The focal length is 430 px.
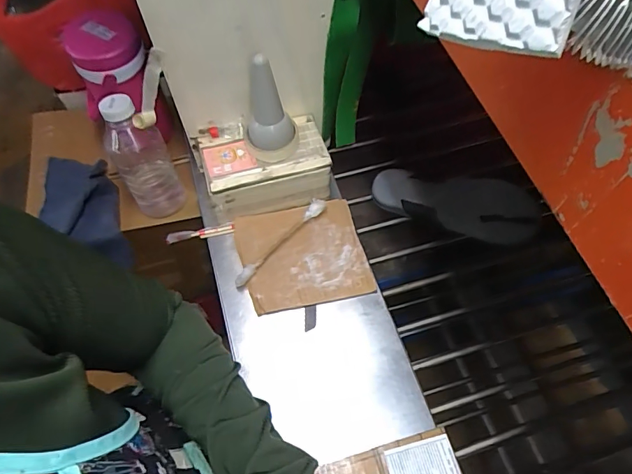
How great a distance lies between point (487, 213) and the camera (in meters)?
0.721

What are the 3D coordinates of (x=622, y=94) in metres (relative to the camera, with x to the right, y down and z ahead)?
(0.155, -0.071, 0.220)

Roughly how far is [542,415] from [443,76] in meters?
0.750

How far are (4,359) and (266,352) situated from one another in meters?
0.454

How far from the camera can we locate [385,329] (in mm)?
637

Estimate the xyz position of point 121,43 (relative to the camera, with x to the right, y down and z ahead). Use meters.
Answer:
(-0.325, -0.322, 0.755)

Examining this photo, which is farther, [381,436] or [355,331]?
[355,331]

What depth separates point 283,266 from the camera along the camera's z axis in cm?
67.7

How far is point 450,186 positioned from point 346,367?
0.369 metres

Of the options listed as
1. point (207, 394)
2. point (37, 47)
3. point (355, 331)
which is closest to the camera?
point (207, 394)

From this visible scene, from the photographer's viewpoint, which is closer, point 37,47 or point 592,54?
point 592,54

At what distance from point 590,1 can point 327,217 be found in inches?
21.70

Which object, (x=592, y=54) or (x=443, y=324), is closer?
(x=592, y=54)

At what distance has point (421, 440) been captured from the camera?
0.544 m

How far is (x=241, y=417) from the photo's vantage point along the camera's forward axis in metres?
0.310

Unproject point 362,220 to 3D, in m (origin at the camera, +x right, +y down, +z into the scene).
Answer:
(0.099, -0.034, 0.921)

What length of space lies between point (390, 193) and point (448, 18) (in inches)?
22.50

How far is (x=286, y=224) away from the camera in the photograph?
0.719 m

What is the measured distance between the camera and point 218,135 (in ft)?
2.363

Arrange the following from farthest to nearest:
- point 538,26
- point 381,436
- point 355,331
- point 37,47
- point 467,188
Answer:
point 37,47 → point 467,188 → point 355,331 → point 381,436 → point 538,26

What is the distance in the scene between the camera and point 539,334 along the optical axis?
0.914m

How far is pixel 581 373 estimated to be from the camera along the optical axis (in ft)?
2.976

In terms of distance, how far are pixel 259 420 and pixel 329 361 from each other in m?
0.322
